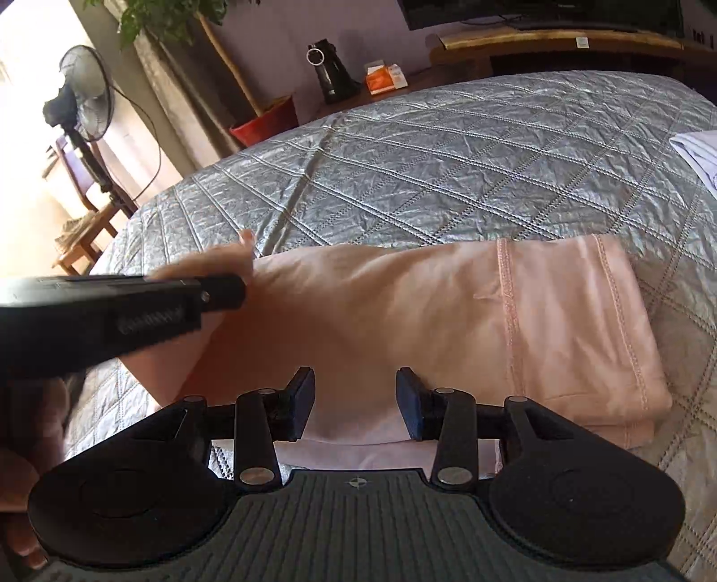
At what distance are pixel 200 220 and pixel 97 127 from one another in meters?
0.986

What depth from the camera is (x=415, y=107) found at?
1.362 feet

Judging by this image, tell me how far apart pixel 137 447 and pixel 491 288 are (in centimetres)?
16.0

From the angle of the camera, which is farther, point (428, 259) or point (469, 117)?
point (469, 117)

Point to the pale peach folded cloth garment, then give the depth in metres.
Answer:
(516, 323), 0.143 metres

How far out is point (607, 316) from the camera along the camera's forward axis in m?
0.124

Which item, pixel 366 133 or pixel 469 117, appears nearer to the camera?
pixel 469 117

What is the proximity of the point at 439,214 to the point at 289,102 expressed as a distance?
1.007 meters

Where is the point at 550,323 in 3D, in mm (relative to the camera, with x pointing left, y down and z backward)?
(-88, 10, -135)

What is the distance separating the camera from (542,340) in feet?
0.434

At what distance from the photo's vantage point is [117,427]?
236 millimetres

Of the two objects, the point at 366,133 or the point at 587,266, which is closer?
the point at 587,266

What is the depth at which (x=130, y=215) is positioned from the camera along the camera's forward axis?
106.7 centimetres

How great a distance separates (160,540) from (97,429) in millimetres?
328

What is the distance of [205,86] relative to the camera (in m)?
1.038

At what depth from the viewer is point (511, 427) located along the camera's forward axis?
0.074 metres

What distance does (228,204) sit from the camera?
0.437 metres

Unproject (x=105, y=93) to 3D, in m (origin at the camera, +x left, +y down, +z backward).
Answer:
(0.885, -0.730, -0.752)
